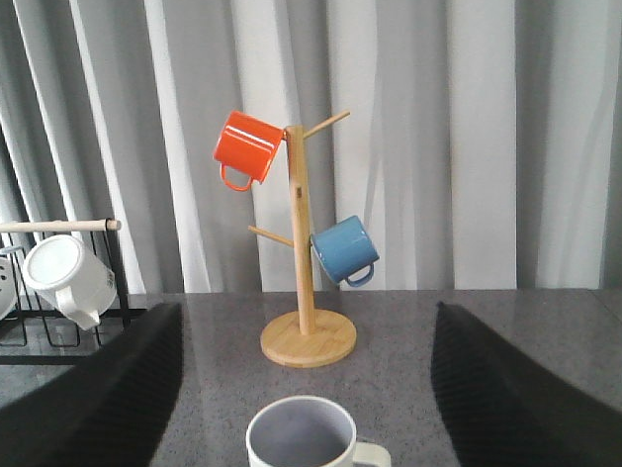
the point at (376, 123) depth (from camera):
70.5cm
shallower of the point at (35, 393) and the point at (348, 206):
the point at (35, 393)
line length the point at (248, 353) to the point at (290, 352):
5.7cm
